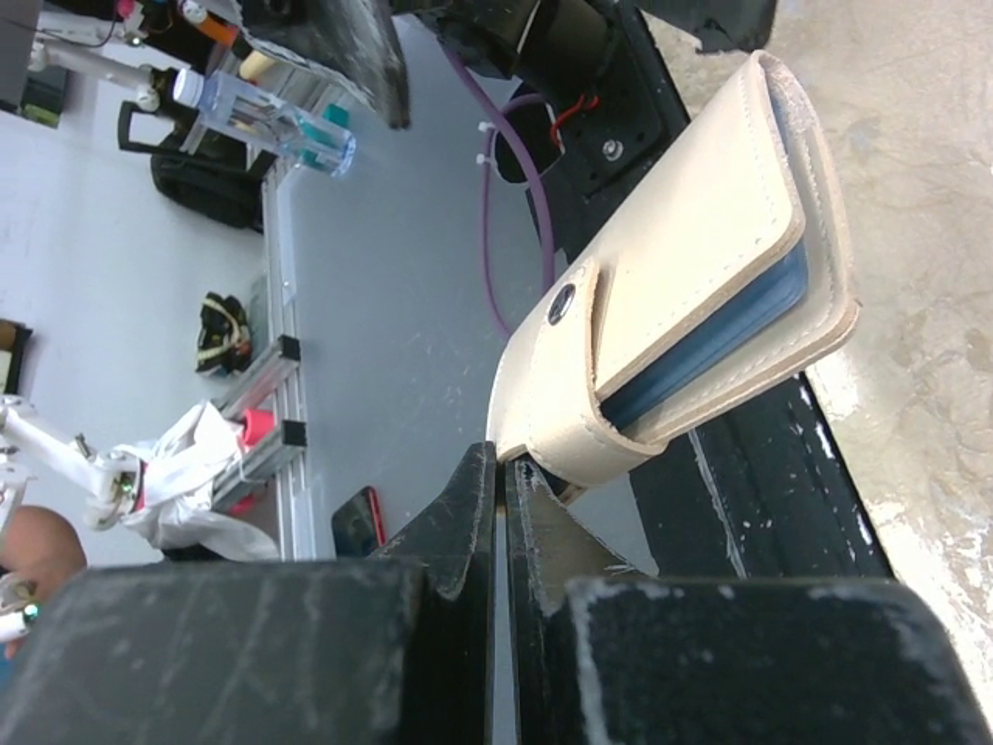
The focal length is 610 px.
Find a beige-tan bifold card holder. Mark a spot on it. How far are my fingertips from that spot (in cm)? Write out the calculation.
Where the fingertips would meet: at (503, 455), depth ≈ 14.9 cm
Beige-tan bifold card holder: at (708, 294), depth ≈ 9.0 cm
Ahead = object depth − fingertip depth = 9.0 − 14.9 = -5.9 cm
Right of the fingertips ≈ 3.1 cm
Down from the fingertips ≈ -3.1 cm
Distance = √(ahead² + right² + down²) = √((-5.9)² + 3.1² + (-3.1)²) = 7.4 cm
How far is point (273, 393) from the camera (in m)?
0.763
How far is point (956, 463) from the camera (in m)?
0.251
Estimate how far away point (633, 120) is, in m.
0.392
